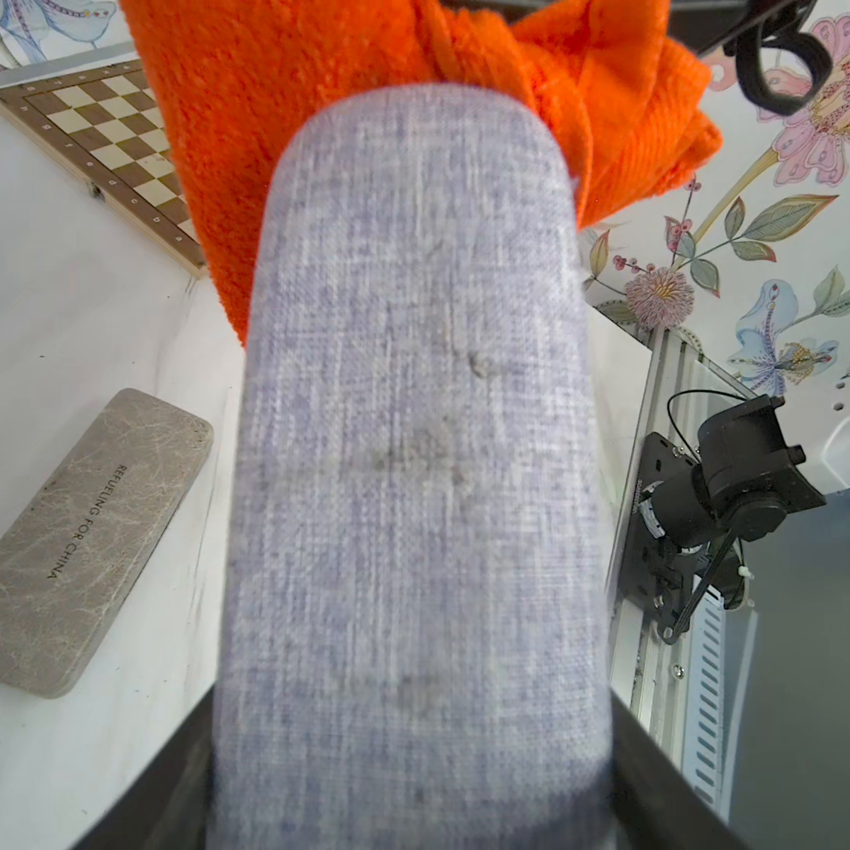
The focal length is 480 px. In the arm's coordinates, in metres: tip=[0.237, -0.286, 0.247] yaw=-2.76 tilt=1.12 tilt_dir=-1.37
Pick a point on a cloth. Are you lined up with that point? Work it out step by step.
Cloth: at (324, 89)
Spot straight below the gripper: (410, 684)
Offset right in the image ≈ -0.038 m
Offset up in the image ≈ 0.084 m
Image right, in the arm's axes = (cos(yaw), sin(yaw)) = (cos(-2.76), sin(-2.76)) = (-0.928, -0.372)
Image up, in the arm's axes = (-sin(yaw), cos(yaw)) = (0.372, -0.928)
Move = offset right × image right + offset up × image up = -0.038 × (-0.928, -0.372) + 0.084 × (0.372, -0.928) = (0.067, -0.064) m
Goal = tip + move = (0.237, -0.286) + (0.067, -0.064) = (0.304, -0.350) m
Distance to move = √(0.067² + (-0.064)²) = 0.093 m
Lined up (within 0.02 m)? 0.093 ≥ 0.02, so no
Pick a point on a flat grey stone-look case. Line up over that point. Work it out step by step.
Flat grey stone-look case: at (67, 544)
Spot straight below the gripper: (410, 684)
Offset right in the image ≈ -0.125 m
Offset up in the image ≈ 0.083 m
Image right, in the arm's axes = (cos(yaw), sin(yaw)) = (cos(-2.76), sin(-2.76)) = (-0.928, -0.372)
Image up, in the arm's axes = (-sin(yaw), cos(yaw)) = (0.372, -0.928)
Move = offset right × image right + offset up × image up = -0.125 × (-0.928, -0.372) + 0.083 × (0.372, -0.928) = (0.147, -0.031) m
Goal = tip + move = (0.237, -0.286) + (0.147, -0.031) = (0.384, -0.317) m
Distance to move = √(0.147² + (-0.031)²) = 0.150 m
Lined up before the move (within 0.02 m)? 0.150 ≥ 0.02, so no
